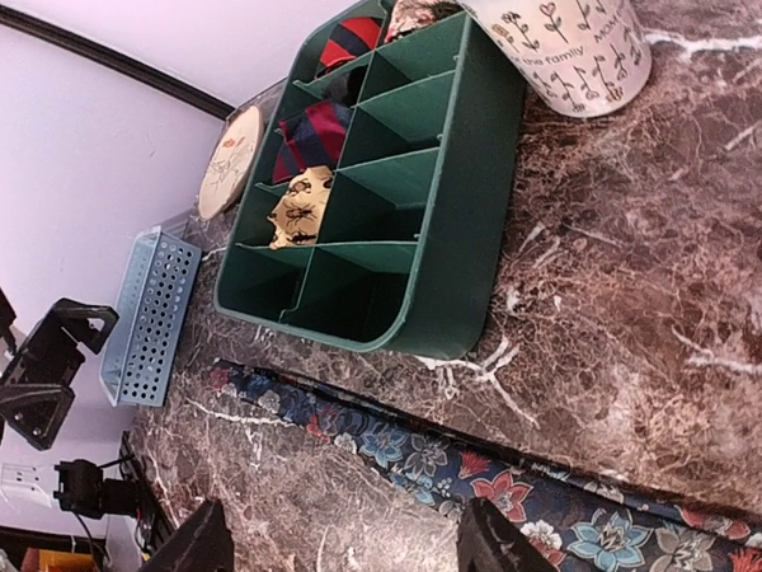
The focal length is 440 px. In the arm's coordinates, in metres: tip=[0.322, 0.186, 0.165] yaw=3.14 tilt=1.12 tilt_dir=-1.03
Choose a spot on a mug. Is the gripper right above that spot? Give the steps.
Mug: at (579, 48)
Where the gripper would land: (563, 488)
Error right in the picture ≈ 0.085 m
Error up in the picture ≈ 0.201 m
Picture right, in the arm's axes = (cos(yaw), sin(yaw)) = (cos(3.14), sin(3.14)) = (-1.000, 0.002)
Picture up, in the arm's axes = (-sin(yaw), cos(yaw)) = (-0.002, -1.000)
Move = error right · picture right + error up · picture up = 0.085 · (-1.000, 0.002) + 0.201 · (-0.002, -1.000) = (-0.085, -0.201) m
New position = tip + move = (0.322, 0.186) + (-0.085, -0.201) = (0.237, -0.015) m
Distance to move = √((-0.085)² + (-0.201)²) = 0.218 m
Lined up (within 0.02 m)? 0.218 ≥ 0.02, so no
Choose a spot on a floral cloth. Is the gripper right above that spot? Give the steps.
Floral cloth: at (630, 547)
Where the gripper would land: (563, 488)
Error right in the picture ≈ 0.034 m
Error up in the picture ≈ -0.033 m
Picture right, in the arm's axes = (cos(yaw), sin(yaw)) = (cos(3.14), sin(3.14)) = (-1.000, 0.002)
Picture up, in the arm's axes = (-sin(yaw), cos(yaw)) = (-0.002, -1.000)
Move = error right · picture right + error up · picture up = 0.034 · (-1.000, 0.002) + (-0.033) · (-0.002, -1.000) = (-0.034, 0.033) m
New position = tip + move = (0.322, 0.186) + (-0.034, 0.033) = (0.288, 0.219) m
Distance to move = √((-0.034)² + 0.033²) = 0.047 m
Lined up (within 0.02 m)? 0.047 ≥ 0.02, so no
